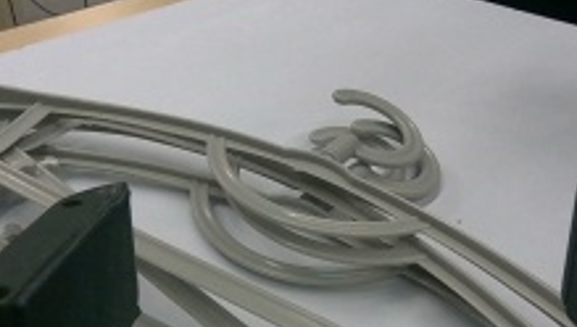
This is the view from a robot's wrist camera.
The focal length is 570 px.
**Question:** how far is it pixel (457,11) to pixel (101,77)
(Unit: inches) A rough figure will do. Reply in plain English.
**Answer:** The distance separating pixel (457,11) and pixel (101,77) is roughly 14 inches.

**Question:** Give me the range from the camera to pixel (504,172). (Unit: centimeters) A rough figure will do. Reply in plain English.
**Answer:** Pixel (504,172) sits 34 centimeters from the camera.

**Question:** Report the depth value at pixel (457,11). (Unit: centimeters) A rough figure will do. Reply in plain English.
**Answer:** Pixel (457,11) has a depth from the camera of 57 centimeters.

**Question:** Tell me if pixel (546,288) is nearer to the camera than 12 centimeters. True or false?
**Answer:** False.

